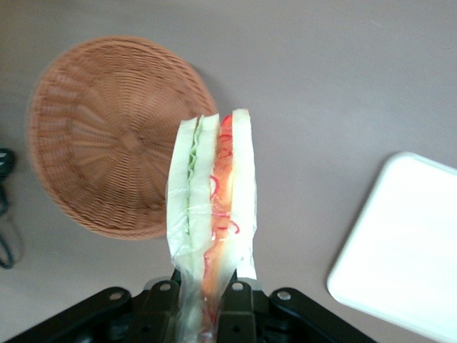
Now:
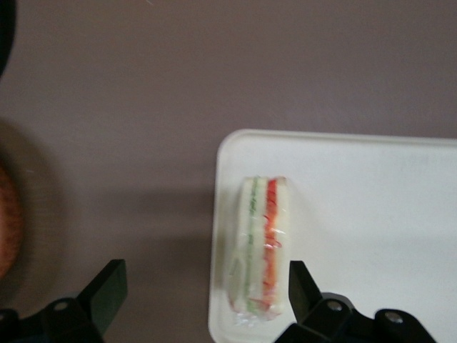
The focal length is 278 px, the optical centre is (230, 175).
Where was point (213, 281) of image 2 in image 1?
[342, 250]
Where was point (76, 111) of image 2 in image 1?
[283, 92]
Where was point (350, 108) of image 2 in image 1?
out of view
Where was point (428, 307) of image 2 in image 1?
out of view
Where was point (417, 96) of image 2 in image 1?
out of view
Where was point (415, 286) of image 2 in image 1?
out of view
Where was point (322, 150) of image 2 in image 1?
out of view
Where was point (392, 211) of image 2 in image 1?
out of view
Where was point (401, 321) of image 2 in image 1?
on the gripper
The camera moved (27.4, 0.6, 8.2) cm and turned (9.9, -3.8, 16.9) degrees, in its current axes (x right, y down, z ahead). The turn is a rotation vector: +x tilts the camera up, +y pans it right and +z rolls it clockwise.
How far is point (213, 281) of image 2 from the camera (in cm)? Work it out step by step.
In image 1: (342, 250)
Lens distortion: small
Without the rotation = (342, 250) rotated by (-9.9, 3.8, -16.9) degrees = (397, 264)
Shift in x = 397 − 213 = 184 px
Pixels from centre = 397 − 230 = 167 px
Depth = (focal length × move right − pixels from centre × move ahead) ÷ shift = (278 × 27.4 − 167 × 8.2) ÷ 184 = (7617.2 − 1369.4) ÷ 184 = 6247.8 ÷ 184 = 34.0 cm
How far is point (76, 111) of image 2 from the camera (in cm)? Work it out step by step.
In image 1: (283, 92)
Lens distortion: small
Without the rotation = (283, 92) rotated by (-9.9, 3.8, -16.9) degrees = (281, 127)
Shift in x = 281 − 76 = 205 px
Pixels from centre = 281 − 230 = 51 px
Depth = (focal length × move right − pixels from centre × move ahead) ÷ shift = (278 × 27.4 − 51 × 8.2) ÷ 205 = (7617.2 − 418.2) ÷ 205 = 7199 ÷ 205 = 35.1 cm
